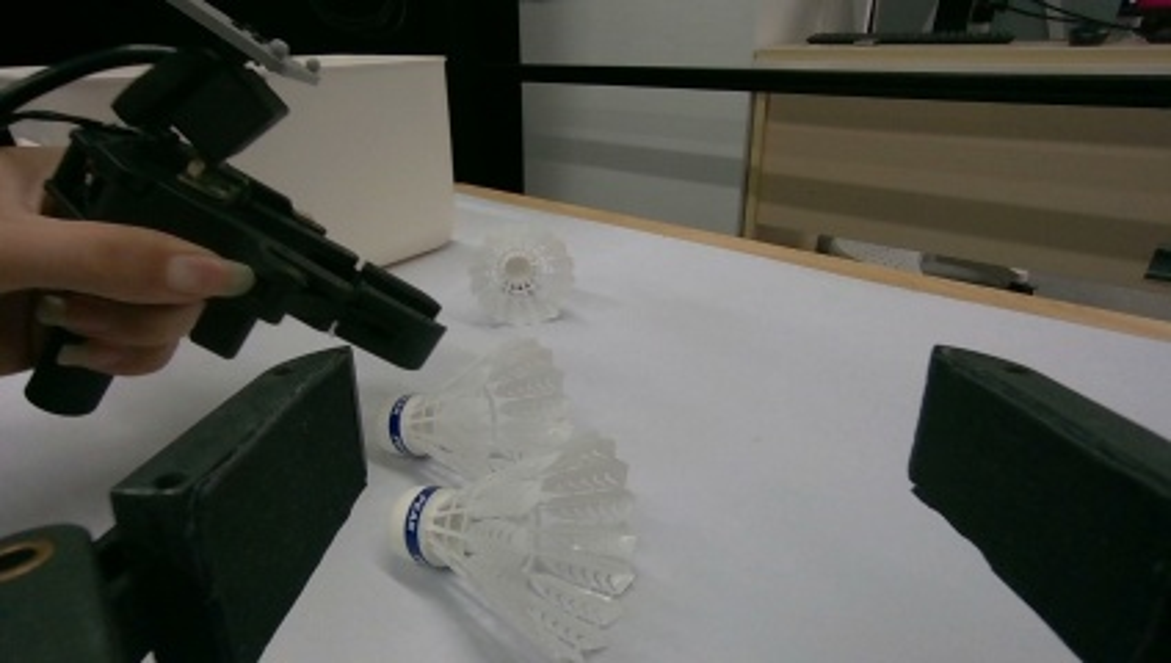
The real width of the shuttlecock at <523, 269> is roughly 6.4cm.
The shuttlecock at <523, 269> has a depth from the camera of 37.2cm.
